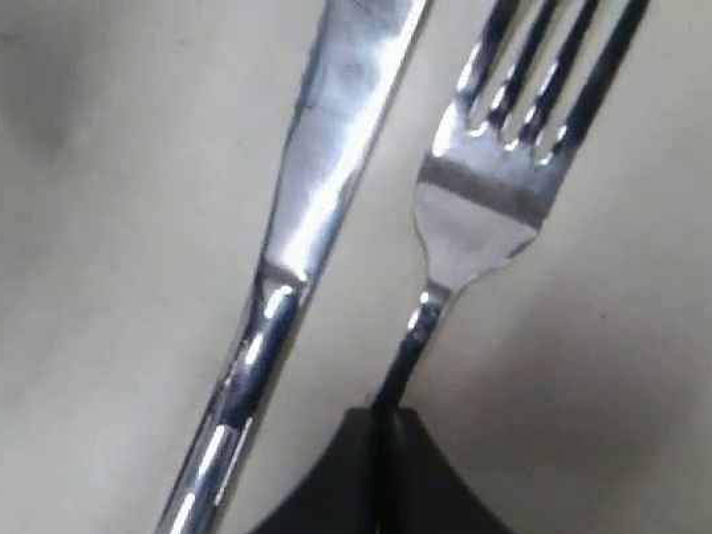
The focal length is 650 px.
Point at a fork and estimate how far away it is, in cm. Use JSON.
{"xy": [487, 188], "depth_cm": 12.2}
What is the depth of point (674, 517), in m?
0.12
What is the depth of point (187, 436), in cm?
13.6
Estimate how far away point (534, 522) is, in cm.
12.9
